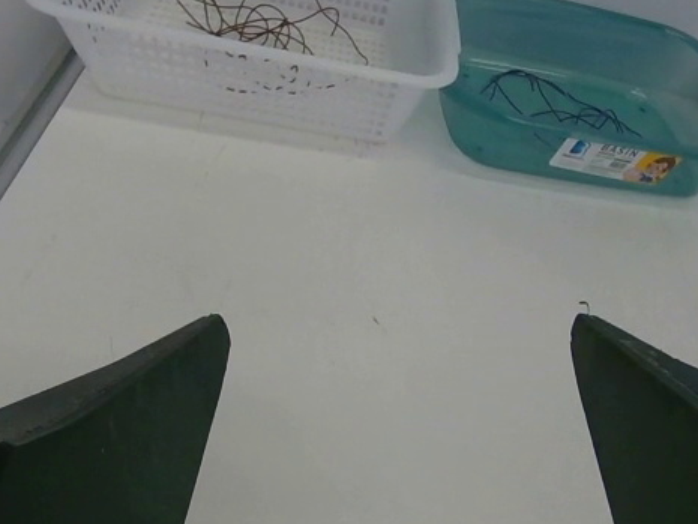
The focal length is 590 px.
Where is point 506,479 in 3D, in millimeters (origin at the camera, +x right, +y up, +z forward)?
(105, -148, 393)

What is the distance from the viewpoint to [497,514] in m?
0.377

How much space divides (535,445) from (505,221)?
0.717 ft

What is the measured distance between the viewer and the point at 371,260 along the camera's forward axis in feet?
1.615

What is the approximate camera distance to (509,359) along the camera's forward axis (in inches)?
17.90

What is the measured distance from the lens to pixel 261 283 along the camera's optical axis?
46.1cm

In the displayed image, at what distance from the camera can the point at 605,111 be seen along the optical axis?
2.287 ft

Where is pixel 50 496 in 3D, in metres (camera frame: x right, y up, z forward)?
(-0.039, -0.031, 0.080)

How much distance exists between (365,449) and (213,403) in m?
0.266

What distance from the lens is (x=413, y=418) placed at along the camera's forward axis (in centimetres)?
41.0

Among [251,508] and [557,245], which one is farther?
[557,245]

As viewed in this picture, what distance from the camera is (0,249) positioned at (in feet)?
1.450

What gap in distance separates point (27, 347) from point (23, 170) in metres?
0.168

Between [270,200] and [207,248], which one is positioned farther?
[270,200]

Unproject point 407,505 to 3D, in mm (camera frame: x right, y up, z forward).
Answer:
(35, -155, 372)

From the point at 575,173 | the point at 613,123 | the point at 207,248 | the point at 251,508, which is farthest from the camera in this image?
the point at 613,123

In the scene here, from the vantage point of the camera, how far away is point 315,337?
0.438 meters

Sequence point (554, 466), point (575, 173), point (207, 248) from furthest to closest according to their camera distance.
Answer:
point (575, 173) > point (207, 248) > point (554, 466)

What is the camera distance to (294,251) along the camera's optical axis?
1.589 ft

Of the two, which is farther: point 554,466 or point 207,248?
point 207,248

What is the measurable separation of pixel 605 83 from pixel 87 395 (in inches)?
30.37

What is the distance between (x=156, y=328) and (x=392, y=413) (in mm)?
175

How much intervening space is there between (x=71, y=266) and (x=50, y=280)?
1.7 centimetres
